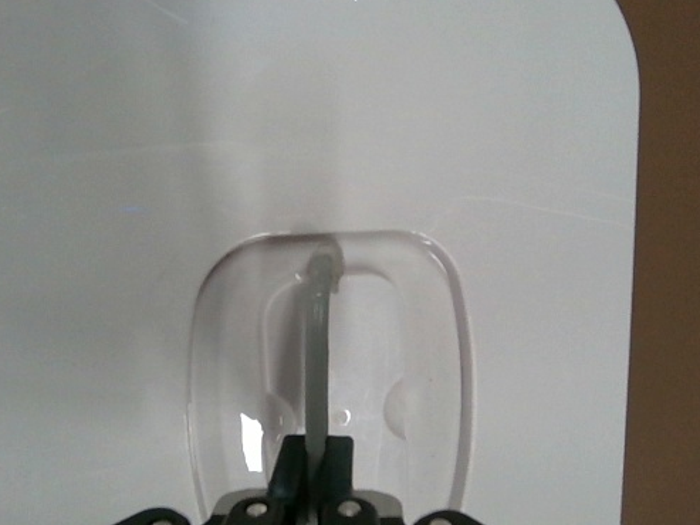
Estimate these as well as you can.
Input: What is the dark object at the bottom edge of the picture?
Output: A robot or hand-held gripper
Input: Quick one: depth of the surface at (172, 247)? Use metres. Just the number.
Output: 0.160
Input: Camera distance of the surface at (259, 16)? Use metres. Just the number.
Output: 0.159
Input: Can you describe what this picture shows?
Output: A dark gripper at the bottom edge is in front of a clear, rounded plastic piece with a grey bar, set on a smooth white surface with a brown area to the right.
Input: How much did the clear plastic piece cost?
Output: I can't tell its price from a photo.
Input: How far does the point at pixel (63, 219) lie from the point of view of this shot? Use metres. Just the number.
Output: 0.154
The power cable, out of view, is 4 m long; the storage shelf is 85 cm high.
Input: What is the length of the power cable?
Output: 4 m
